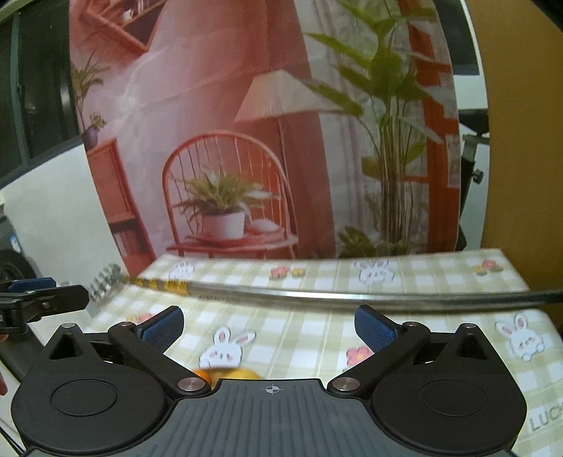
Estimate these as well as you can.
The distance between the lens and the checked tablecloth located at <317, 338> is thirty-nine centimetres.
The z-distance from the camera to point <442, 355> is six centimetres.
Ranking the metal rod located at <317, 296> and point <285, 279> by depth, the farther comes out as point <285, 279>.
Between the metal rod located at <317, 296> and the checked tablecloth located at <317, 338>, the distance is eight centimetres.
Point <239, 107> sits sixty-four centimetres from the camera.
